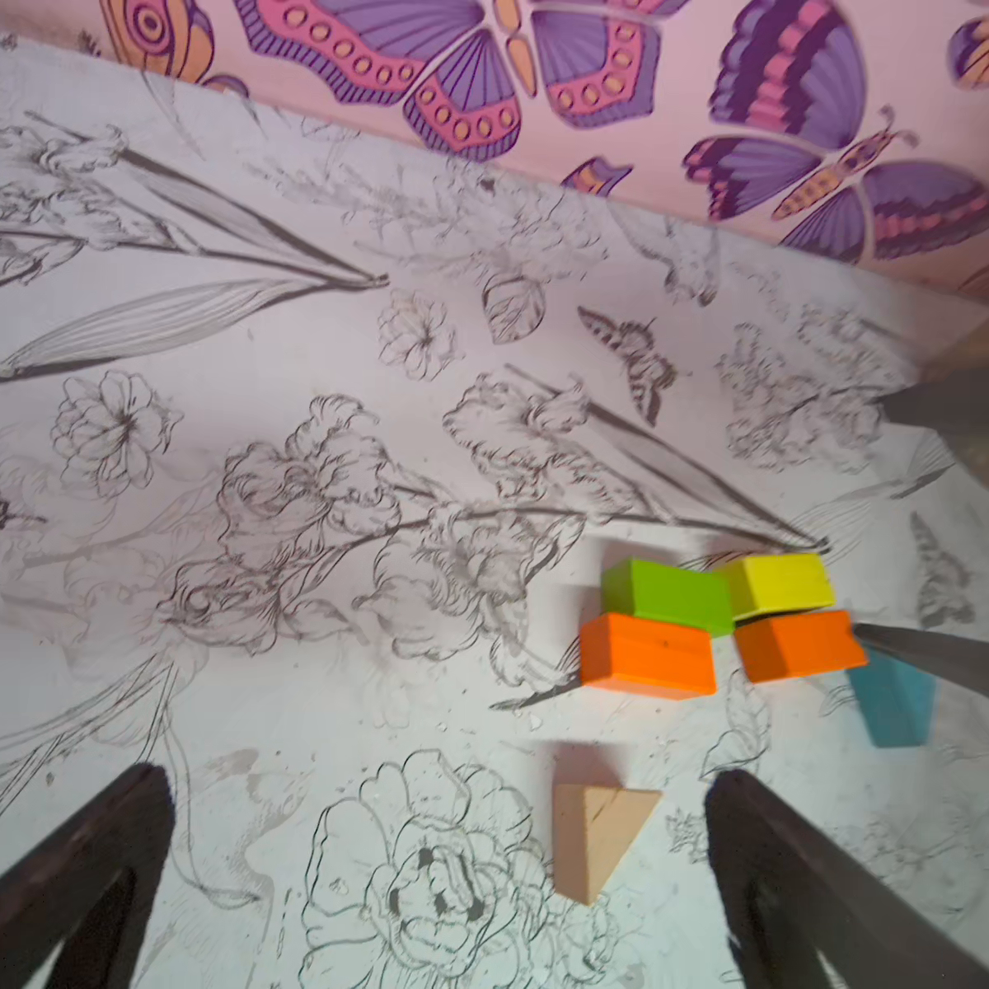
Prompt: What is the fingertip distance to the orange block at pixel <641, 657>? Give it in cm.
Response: 20.5 cm

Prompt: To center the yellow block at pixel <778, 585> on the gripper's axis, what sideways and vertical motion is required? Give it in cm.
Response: right by 19.3 cm, down by 10.4 cm

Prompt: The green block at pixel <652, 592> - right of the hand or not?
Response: yes

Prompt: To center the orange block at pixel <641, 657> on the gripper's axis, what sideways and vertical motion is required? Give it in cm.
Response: right by 9.8 cm, down by 10.6 cm

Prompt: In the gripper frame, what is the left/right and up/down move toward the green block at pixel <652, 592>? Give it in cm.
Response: right by 11.0 cm, down by 9.0 cm

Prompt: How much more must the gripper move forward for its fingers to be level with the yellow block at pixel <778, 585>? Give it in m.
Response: 0.198 m

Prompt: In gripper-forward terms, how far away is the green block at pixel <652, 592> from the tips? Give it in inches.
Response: 6.8 in

